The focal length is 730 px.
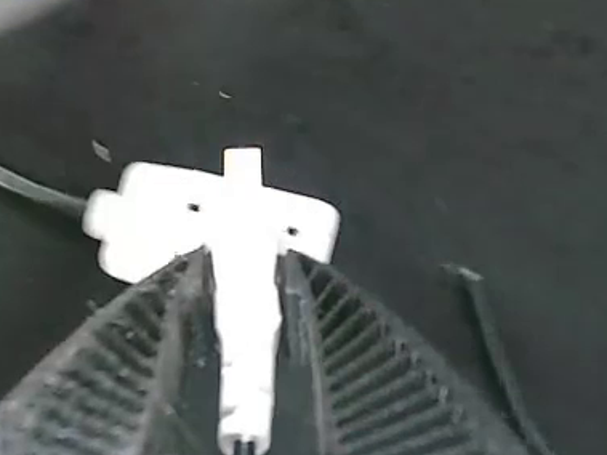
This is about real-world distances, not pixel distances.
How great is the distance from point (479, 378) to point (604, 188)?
58 mm

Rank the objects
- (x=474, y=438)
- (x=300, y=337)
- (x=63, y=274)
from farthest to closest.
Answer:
(x=63, y=274), (x=300, y=337), (x=474, y=438)

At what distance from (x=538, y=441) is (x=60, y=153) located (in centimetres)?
13.8

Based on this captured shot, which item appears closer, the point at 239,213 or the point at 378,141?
the point at 239,213

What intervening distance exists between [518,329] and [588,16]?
0.084 m

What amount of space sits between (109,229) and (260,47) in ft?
0.199

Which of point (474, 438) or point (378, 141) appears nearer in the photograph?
point (474, 438)

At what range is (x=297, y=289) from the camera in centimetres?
11.8

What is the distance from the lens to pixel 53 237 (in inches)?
7.17

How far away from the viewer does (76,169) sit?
0.183 m

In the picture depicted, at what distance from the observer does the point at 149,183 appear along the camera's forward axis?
170 millimetres

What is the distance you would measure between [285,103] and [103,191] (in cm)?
5.2

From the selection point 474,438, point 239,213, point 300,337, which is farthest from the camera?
point 239,213

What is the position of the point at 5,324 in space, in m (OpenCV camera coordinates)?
(-0.073, 0.024, 0.180)

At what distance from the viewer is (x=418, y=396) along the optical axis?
0.095m

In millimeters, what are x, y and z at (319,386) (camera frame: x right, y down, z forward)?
(2, 21, 98)

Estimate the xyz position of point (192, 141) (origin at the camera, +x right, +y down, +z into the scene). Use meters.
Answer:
(-0.028, -0.022, 0.185)

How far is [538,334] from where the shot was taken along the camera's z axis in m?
0.184

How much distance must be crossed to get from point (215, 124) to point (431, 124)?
5.6 cm

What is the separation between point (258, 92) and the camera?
0.186 meters

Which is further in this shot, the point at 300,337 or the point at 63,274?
the point at 63,274

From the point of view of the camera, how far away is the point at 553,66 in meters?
0.189

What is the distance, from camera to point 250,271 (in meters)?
0.128
